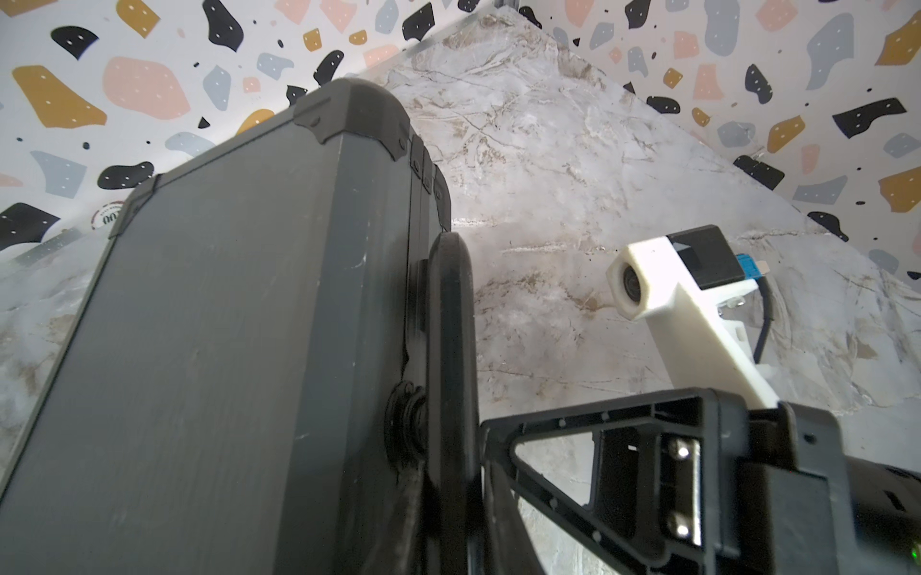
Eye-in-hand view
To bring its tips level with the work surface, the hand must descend 17 cm.
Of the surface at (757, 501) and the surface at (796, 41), the surface at (757, 501) is higher.
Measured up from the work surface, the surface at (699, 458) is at 17 cm.
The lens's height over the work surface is 28 cm.
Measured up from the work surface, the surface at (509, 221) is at 0 cm.
